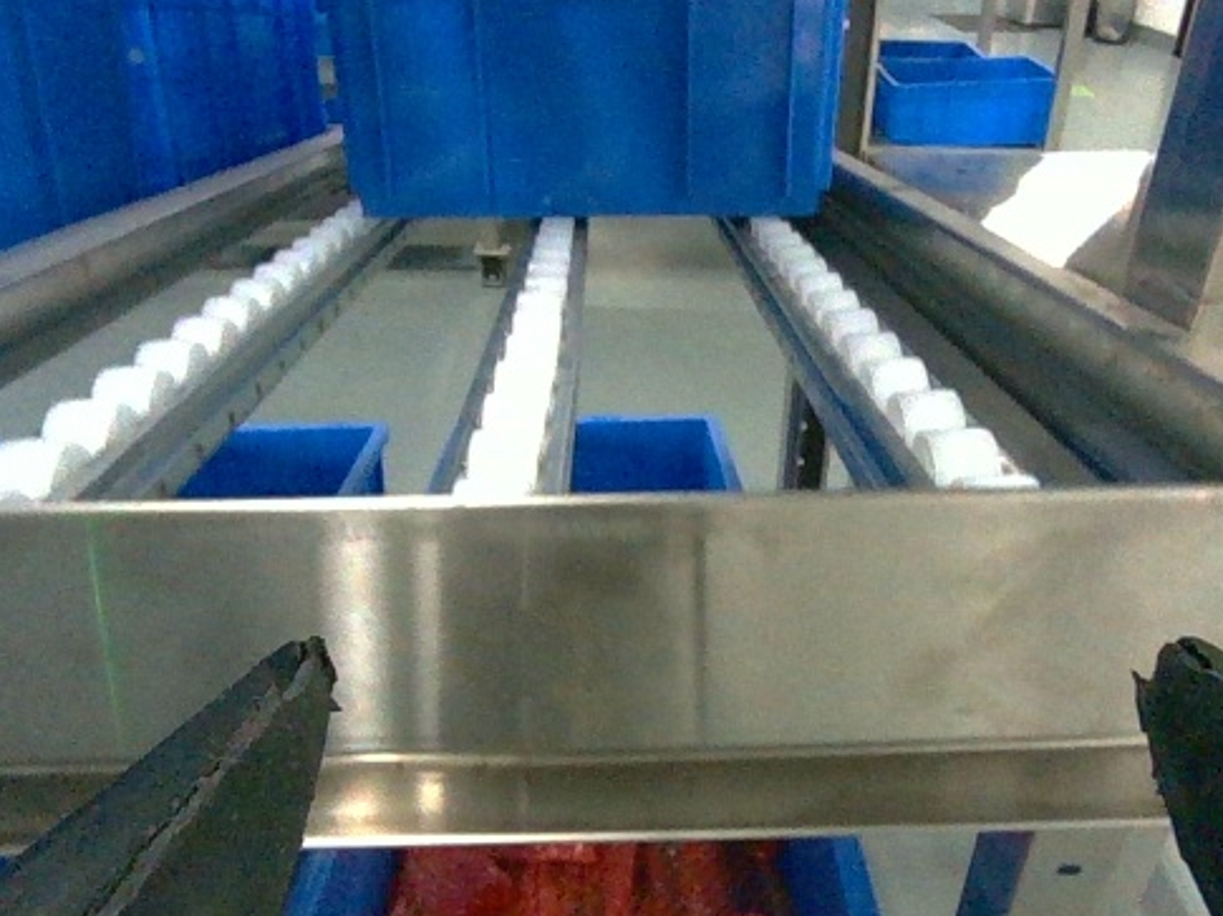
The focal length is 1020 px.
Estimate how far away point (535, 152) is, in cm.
66.9
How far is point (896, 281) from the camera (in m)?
0.597
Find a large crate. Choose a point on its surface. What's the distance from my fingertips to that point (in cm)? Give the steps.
Where the fingertips would meet: pixel (730, 671), depth ≈ 10.1 cm
Large crate: pixel (631, 92), depth ≈ 64.9 cm
Forward = object depth − fingertip depth = 64.9 − 10.1 = 54.8 cm
Right of the fingertips ≈ -1.4 cm
Down from the fingertips ≈ -24.7 cm
Total distance = √(forward² + right² + down²) = √(54.8² + (-1.4)² + (-24.7)²) = 60.1 cm
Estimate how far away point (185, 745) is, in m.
0.080
